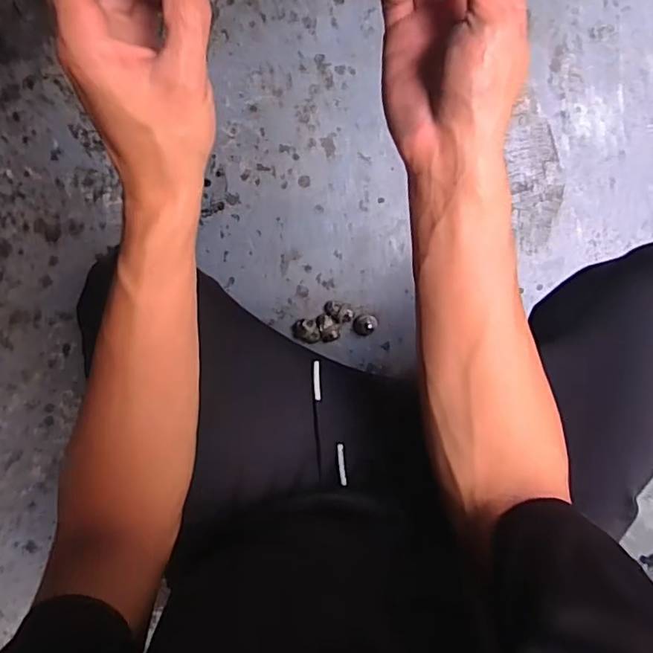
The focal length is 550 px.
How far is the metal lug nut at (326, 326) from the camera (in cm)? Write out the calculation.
Opposite edges: (325, 313), (325, 343)
Physical size ≈ 4.0 cm
Size in the image = 343 - 313 = 30 px
Depth = focal length · physical size / size in the image = 550 · 4.0 / 30 = 73.3 cm
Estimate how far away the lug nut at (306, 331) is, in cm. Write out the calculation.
Opposite edges: (292, 332), (320, 332)
Physical size ≈ 3.8 cm
Size in the image = 320 - 292 = 28 px
Depth = focal length · physical size / size in the image = 550 · 3.8 / 28 = 74.6 cm
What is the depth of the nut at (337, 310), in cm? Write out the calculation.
Opposite edges: (324, 312), (354, 312)
Physical size ≈ 4.0 cm
Size in the image = 354 - 324 = 30 px
Depth = focal length · physical size / size in the image = 550 · 4.0 / 30 = 73.3 cm
